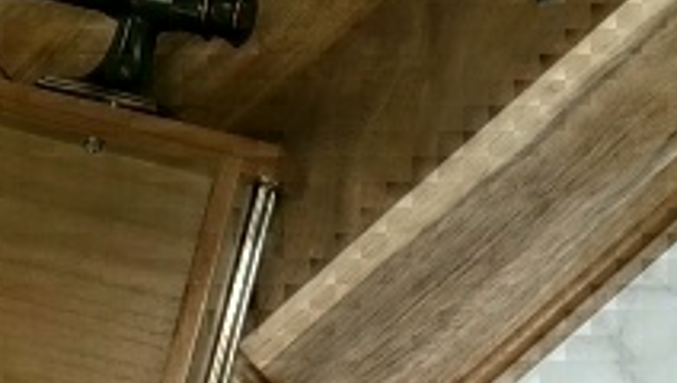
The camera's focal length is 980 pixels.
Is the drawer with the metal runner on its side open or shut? It is open.
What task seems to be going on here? Opening or closing a drawer, it seems.
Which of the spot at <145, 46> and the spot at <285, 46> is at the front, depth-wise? the spot at <145, 46>
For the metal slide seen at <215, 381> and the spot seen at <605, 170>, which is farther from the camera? the spot seen at <605, 170>
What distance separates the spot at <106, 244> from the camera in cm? approx. 41.7 cm
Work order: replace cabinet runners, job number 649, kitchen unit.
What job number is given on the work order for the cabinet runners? Job number 649.
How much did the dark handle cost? Can't tell from the photo.
